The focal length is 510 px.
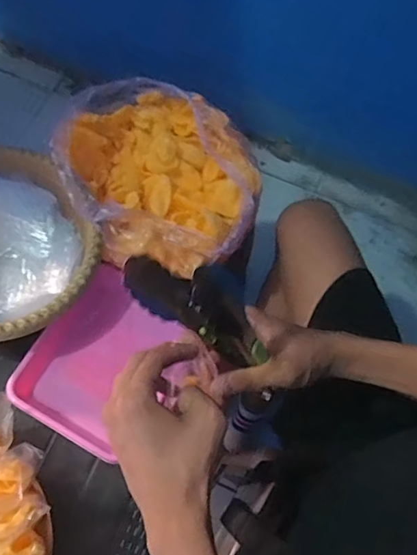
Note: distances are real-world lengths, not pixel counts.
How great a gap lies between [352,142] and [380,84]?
0.227m

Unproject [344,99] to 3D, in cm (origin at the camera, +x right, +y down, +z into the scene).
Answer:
(33.0, -43.9, 133.9)

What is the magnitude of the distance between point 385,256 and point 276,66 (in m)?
0.564

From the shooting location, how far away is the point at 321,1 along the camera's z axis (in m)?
1.067

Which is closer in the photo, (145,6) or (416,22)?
(416,22)

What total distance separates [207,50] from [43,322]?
1036mm

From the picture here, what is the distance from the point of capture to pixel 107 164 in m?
0.758

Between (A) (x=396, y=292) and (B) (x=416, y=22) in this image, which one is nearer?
(B) (x=416, y=22)

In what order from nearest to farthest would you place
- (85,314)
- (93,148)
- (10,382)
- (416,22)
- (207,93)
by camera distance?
(10,382)
(85,314)
(93,148)
(416,22)
(207,93)

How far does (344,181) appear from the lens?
150.7 centimetres

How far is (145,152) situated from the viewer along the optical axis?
751 millimetres

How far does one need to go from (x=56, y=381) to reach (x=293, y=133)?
110.9 centimetres

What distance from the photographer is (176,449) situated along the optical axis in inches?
13.88

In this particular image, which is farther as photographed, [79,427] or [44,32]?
[44,32]

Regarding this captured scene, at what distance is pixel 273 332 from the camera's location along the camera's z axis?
0.457 m

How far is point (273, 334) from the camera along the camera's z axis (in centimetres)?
45.6

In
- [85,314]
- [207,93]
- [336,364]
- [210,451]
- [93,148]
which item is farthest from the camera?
[207,93]

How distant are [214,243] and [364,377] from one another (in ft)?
0.878

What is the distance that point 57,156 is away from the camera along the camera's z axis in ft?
2.184

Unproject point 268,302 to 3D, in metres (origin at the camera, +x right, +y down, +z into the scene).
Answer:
(0.092, 0.041, 0.820)

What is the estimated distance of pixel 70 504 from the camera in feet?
2.058

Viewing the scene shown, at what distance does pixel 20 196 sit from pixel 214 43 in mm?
837

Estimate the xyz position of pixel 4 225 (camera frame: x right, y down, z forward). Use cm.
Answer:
(-29.2, -7.3, 70.7)
